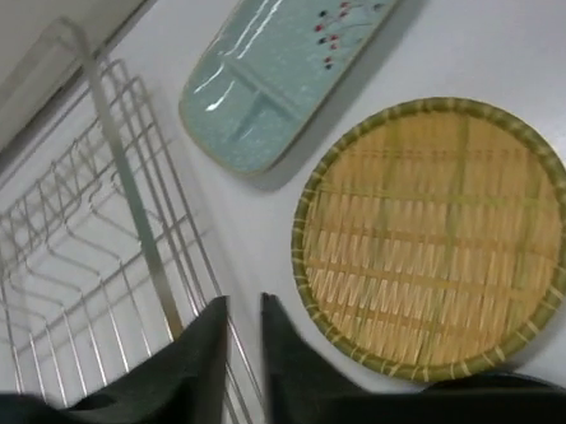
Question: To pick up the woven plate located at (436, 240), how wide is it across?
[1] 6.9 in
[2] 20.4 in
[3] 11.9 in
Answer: [1]

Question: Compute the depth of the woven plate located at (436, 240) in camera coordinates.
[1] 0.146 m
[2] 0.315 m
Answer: [2]

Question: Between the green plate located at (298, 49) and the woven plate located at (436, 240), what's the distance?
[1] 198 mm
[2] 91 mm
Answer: [1]

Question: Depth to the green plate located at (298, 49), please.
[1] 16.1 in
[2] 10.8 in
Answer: [1]

